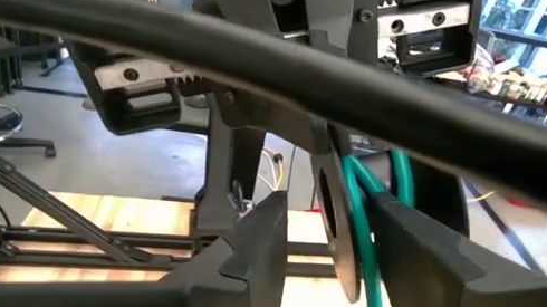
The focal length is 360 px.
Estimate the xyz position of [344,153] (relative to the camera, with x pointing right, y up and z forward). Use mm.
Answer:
(20, 0, 102)

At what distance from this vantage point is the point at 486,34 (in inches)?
100.28

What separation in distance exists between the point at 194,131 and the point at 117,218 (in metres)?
0.266

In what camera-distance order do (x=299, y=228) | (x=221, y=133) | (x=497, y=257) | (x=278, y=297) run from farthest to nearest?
(x=299, y=228), (x=221, y=133), (x=278, y=297), (x=497, y=257)

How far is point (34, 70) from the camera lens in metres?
2.911

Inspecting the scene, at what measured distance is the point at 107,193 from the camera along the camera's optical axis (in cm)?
193.6

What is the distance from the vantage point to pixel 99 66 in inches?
6.00

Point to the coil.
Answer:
(365, 234)

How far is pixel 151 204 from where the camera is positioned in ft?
2.688

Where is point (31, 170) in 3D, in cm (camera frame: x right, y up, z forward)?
(-127.6, -8.7, 198.6)

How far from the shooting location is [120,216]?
77.8cm

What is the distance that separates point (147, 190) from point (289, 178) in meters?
0.873

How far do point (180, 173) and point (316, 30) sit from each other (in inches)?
84.44

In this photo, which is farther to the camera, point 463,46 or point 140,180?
point 140,180

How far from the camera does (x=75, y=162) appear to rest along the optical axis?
6.881 ft

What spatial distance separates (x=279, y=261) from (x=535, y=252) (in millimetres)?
2642

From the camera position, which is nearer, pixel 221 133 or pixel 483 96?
pixel 221 133

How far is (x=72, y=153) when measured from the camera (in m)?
2.158
